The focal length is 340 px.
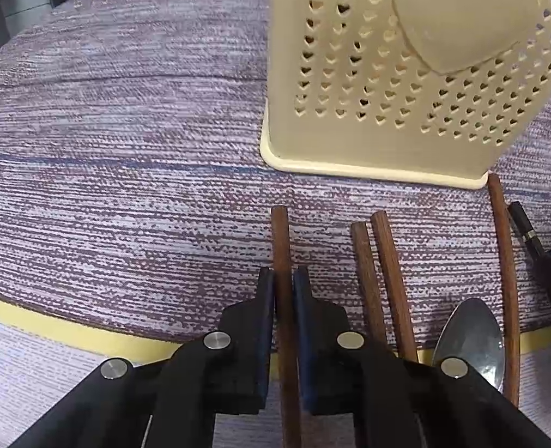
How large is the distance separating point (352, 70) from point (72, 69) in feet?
0.705

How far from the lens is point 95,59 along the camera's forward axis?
0.210 metres

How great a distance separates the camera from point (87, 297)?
0.419 ft

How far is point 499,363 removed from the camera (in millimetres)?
102

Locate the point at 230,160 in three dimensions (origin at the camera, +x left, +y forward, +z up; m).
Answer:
(0.023, 0.166, 0.032)

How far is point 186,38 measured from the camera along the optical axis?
0.736ft

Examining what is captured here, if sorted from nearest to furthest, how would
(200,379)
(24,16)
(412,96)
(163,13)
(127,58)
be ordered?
(200,379)
(412,96)
(127,58)
(163,13)
(24,16)

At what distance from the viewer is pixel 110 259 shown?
13.7cm

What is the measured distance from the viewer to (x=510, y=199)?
0.544ft

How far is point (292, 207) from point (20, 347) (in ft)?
0.481

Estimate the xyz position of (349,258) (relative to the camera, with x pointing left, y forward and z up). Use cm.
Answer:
(-3.2, 14.5, -1.5)

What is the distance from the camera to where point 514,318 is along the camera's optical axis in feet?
0.417

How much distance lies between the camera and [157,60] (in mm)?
207

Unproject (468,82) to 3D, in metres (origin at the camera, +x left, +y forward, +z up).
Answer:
(-0.078, 0.110, 0.056)

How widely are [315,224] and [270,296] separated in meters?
0.058

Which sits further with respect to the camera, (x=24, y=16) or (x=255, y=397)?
(x=24, y=16)

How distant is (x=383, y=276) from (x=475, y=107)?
0.085 m

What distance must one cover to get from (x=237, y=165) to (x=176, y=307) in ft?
0.251

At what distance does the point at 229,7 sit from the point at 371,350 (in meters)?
0.295

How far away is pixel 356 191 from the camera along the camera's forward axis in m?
0.162

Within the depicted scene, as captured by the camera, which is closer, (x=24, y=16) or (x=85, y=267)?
(x=85, y=267)

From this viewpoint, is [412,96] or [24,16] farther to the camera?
[24,16]

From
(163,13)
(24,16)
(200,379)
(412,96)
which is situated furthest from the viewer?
(24,16)
